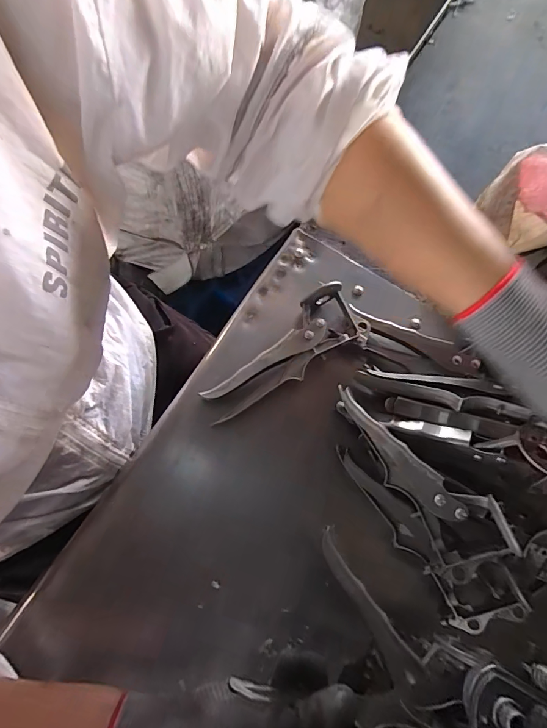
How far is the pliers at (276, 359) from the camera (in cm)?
36.6
